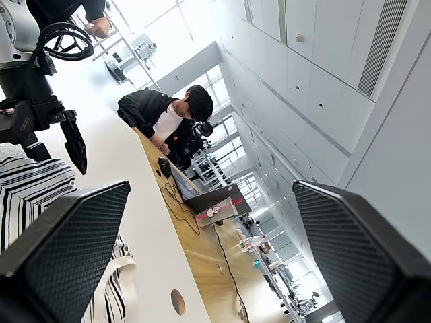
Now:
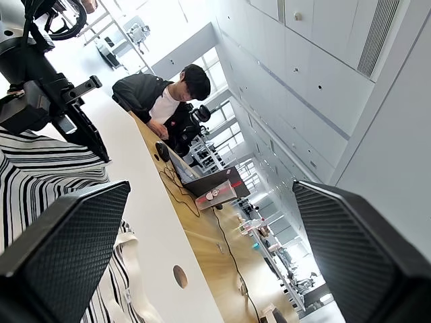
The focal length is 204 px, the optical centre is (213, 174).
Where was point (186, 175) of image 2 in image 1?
[188, 191]
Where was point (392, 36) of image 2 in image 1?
[392, 57]
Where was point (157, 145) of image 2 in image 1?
[159, 160]
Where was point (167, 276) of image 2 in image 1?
[164, 301]
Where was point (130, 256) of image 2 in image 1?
[128, 281]
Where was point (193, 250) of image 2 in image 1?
[192, 272]
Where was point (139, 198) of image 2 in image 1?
[138, 216]
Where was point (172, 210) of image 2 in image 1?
[171, 229]
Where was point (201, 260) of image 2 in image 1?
[199, 282]
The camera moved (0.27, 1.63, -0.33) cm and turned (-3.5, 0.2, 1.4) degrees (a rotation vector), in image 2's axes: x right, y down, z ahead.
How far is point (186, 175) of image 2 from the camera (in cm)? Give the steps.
In image 1: (188, 191)
Lens distortion: small
With the camera's turn undone = (188, 191) rotated by (3.5, -0.2, -1.4) degrees = (188, 179)
Parallax in y = 179 - 175 = 4 px, too small to triangulate
Depth by eye ~ 94.9 cm
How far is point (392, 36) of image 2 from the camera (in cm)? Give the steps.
In image 1: (392, 57)
Lens distortion: small
With the camera's turn undone = (392, 57) rotated by (3.5, -0.2, -1.4) degrees = (394, 36)
Parallax in x = 394 - 392 = 2 px, too small to triangulate
Depth by eye ~ 157.5 cm
